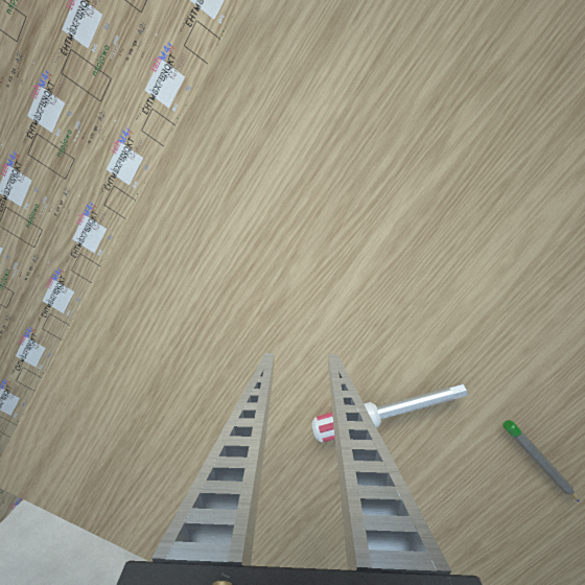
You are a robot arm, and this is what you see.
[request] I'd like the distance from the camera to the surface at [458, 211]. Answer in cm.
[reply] Roughly 18.3 centimeters.
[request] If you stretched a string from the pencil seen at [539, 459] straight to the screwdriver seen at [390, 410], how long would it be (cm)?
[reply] Roughly 13.0 centimeters.
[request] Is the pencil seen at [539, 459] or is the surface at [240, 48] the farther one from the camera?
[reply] The pencil seen at [539, 459].
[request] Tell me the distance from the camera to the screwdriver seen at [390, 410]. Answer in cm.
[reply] Roughly 20.6 centimeters.
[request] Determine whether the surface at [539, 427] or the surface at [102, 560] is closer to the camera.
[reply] The surface at [539, 427].
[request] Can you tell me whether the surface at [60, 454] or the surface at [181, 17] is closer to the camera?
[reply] The surface at [60, 454].
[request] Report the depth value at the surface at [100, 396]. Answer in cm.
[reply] Roughly 22.3 centimeters.
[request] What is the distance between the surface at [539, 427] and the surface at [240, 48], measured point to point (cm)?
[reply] Roughly 33.8 centimeters.
